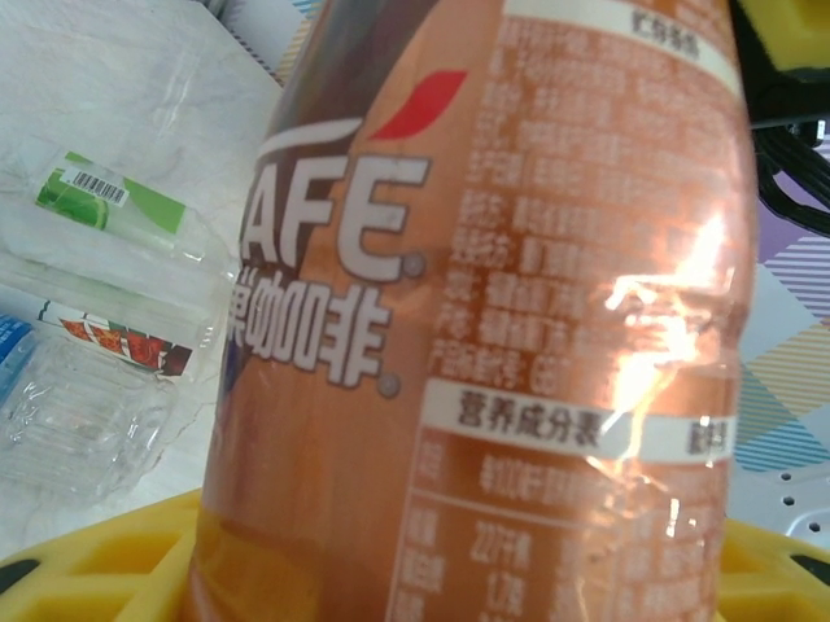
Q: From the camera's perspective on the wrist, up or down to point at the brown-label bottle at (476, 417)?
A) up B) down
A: A)
